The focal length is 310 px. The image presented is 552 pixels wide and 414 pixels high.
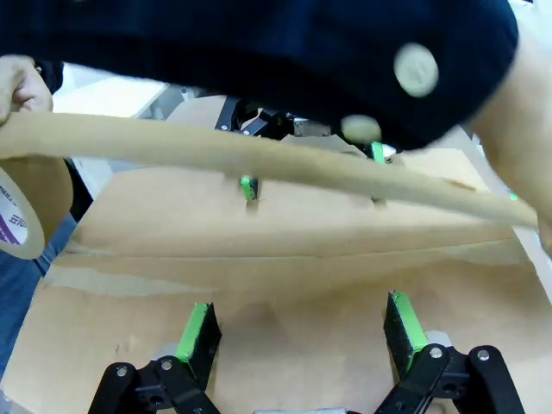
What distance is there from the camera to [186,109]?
0.68 metres

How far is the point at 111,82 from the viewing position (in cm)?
110.1

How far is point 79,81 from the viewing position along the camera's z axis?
1384 mm
